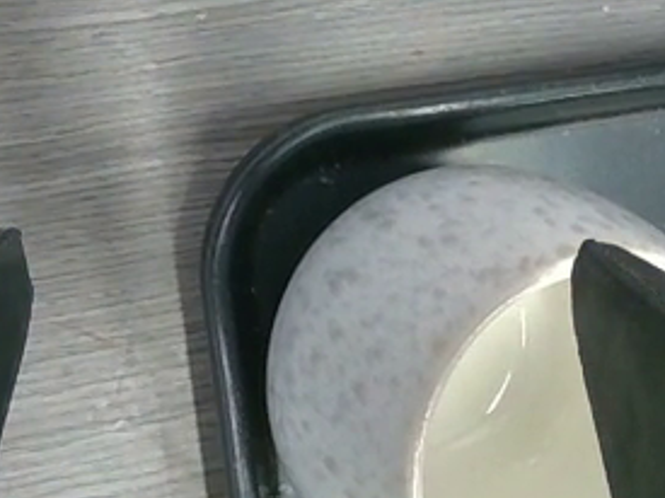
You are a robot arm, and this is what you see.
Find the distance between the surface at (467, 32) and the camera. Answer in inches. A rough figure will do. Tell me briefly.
Its depth is about 10 inches.
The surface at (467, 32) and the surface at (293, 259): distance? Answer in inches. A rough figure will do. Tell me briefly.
It comes to 3 inches.
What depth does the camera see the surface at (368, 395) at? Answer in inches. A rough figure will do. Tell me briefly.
Roughly 7 inches.
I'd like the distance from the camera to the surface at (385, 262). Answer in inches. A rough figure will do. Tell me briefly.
Roughly 7 inches.
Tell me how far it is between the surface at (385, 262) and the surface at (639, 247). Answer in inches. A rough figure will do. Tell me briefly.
About 2 inches.
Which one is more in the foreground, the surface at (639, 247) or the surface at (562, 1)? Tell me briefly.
The surface at (639, 247) sits closer.
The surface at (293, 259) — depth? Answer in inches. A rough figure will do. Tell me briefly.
Maybe 9 inches.
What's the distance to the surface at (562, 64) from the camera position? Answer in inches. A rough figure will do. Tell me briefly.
That's 10 inches.
